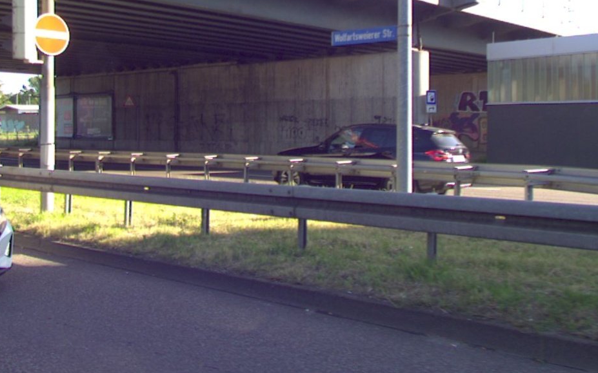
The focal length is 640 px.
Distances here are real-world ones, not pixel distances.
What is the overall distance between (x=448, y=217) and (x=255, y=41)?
75.3ft

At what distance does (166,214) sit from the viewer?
27.9 ft

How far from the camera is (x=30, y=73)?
39325mm

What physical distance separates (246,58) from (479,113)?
15.3m

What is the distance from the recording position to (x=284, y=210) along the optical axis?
6102 mm

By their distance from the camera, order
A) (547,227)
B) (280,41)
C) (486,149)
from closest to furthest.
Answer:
(547,227)
(486,149)
(280,41)

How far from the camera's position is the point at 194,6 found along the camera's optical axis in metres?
19.2

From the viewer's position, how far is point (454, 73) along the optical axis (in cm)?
4328

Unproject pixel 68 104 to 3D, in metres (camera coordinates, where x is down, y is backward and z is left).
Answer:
(-5.20, -40.46, 15.17)

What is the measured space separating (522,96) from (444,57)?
30.0 feet

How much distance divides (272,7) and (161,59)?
1286 cm

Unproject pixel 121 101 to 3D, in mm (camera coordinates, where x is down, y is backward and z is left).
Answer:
(-4962, -37672, 10724)

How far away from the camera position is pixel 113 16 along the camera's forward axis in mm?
20427

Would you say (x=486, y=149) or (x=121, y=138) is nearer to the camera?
(x=486, y=149)

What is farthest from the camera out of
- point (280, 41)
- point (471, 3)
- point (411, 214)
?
point (280, 41)

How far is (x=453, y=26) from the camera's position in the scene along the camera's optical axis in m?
30.4

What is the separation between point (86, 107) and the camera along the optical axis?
39.4 m

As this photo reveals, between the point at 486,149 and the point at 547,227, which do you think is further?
the point at 486,149

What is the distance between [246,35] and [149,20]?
4972 mm

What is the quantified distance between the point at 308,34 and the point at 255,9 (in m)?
4.14

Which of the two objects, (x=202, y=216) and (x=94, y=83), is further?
(x=94, y=83)

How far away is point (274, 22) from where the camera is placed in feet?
76.0

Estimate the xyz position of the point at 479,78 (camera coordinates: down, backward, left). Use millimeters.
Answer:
(-6432, -40258, -10804)
